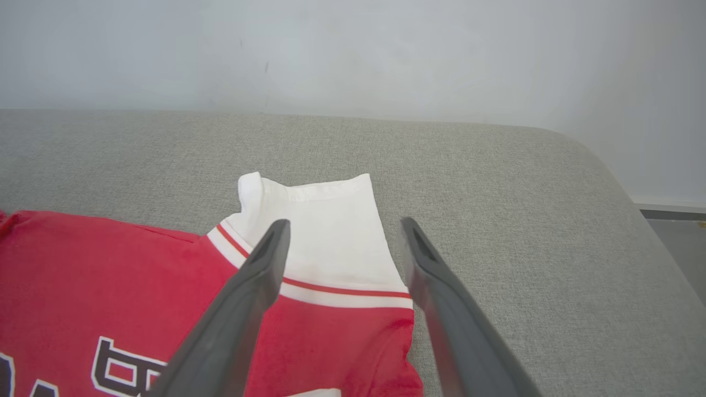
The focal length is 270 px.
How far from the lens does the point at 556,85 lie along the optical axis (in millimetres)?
431

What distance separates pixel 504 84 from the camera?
43.5 cm

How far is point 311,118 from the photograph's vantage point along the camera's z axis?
1.125ft

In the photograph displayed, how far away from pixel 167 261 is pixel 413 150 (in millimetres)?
253

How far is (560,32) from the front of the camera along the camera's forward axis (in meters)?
0.373

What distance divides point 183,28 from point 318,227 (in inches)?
15.86

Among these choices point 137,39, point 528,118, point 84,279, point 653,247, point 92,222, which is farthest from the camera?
point 528,118

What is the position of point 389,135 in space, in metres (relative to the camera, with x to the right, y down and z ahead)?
(0.042, -0.099, 0.321)

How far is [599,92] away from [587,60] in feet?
0.227

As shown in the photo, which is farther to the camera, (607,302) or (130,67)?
(130,67)

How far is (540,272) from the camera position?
0.216m

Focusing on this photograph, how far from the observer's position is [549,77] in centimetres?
42.2

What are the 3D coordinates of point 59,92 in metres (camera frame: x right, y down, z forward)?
(-0.546, -0.234, 0.469)

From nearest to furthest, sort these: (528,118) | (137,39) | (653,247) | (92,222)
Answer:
(92,222)
(653,247)
(137,39)
(528,118)

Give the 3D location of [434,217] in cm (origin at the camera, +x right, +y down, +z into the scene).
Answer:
(7.1, -0.1, 24.0)

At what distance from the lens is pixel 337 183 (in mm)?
254

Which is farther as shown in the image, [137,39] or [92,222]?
[137,39]

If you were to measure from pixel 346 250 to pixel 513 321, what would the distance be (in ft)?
0.430

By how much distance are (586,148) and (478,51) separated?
0.207m

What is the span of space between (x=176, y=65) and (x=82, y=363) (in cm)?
45.3

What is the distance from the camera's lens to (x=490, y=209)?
0.829 feet

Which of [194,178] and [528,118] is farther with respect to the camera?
[528,118]

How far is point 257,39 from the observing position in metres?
0.400
